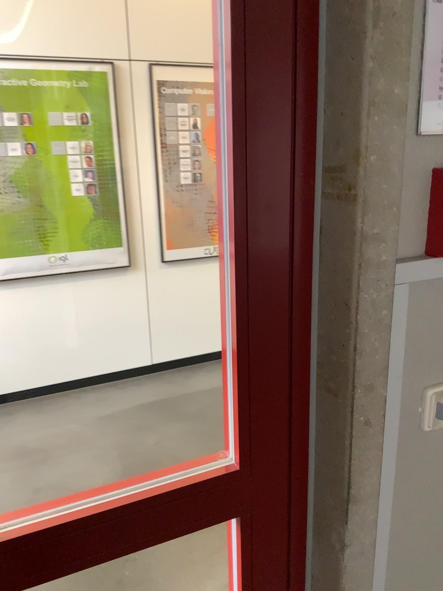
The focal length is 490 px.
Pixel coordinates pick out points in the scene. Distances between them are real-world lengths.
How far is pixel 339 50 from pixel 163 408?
9.31 feet

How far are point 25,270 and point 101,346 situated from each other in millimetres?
757

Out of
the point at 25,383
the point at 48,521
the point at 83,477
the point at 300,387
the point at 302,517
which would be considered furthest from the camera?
the point at 25,383

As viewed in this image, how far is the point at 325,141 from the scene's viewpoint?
708mm

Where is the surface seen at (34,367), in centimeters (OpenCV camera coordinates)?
(-126, 53, 333)

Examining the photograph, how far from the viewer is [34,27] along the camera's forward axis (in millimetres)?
2865

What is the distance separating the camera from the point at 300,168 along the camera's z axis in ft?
2.33

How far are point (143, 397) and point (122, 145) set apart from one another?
66.4 inches

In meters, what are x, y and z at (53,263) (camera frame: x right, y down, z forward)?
(-1.09, -0.17, 3.19)

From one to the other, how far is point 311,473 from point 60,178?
8.91ft

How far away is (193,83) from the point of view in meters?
3.29

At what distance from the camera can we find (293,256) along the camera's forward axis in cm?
74

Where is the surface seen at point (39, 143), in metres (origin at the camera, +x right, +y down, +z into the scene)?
(-1.10, -0.89, 2.99)

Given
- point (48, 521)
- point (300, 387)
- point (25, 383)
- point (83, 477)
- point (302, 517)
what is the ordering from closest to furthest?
point (48, 521), point (300, 387), point (302, 517), point (83, 477), point (25, 383)

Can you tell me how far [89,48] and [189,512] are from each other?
2.97 metres

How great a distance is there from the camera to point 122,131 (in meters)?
3.17

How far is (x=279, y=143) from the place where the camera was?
0.69 meters

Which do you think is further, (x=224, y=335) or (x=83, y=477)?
(x=83, y=477)

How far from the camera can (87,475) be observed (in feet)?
8.32

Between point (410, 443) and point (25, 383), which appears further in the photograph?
point (25, 383)

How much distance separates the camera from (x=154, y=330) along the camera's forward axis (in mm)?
3635

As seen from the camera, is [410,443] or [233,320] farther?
[410,443]

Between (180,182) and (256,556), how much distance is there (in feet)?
9.37
